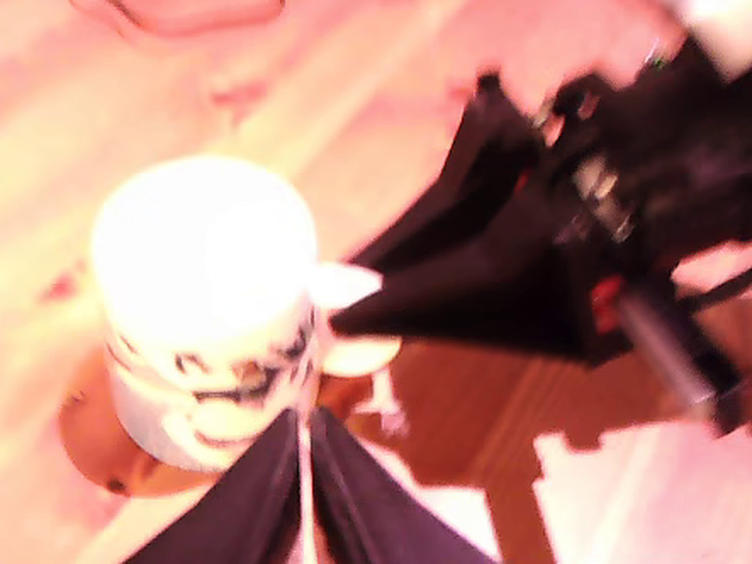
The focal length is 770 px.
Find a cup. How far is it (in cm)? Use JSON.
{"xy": [204, 250], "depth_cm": 24.3}
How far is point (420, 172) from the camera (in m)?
0.39
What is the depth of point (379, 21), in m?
0.46
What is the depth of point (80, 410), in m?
0.30
